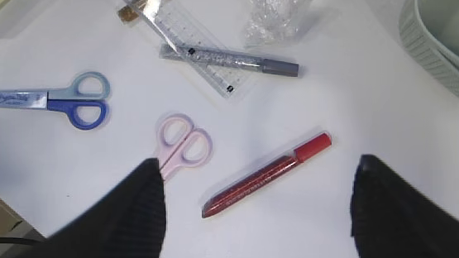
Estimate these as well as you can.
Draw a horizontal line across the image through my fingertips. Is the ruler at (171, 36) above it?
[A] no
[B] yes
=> B
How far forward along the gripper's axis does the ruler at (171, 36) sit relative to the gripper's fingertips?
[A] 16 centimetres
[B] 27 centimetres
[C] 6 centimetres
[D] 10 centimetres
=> B
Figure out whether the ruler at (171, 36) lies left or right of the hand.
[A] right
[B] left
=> B
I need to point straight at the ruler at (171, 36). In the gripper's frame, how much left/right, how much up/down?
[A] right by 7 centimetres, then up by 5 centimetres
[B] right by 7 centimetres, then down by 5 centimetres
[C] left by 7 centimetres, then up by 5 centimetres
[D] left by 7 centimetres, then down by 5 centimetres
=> D
